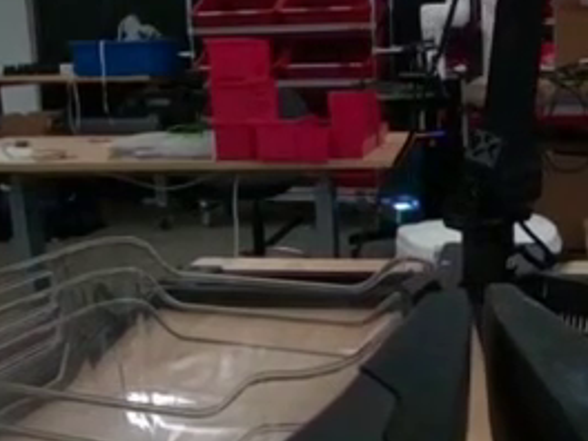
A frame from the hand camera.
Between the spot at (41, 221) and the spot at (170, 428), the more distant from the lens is the spot at (41, 221).
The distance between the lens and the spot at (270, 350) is 2.3 ft.
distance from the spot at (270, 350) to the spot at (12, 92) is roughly 16.0 ft
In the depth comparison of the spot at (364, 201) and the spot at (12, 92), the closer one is the spot at (364, 201).
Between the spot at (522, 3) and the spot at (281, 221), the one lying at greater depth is the spot at (281, 221).
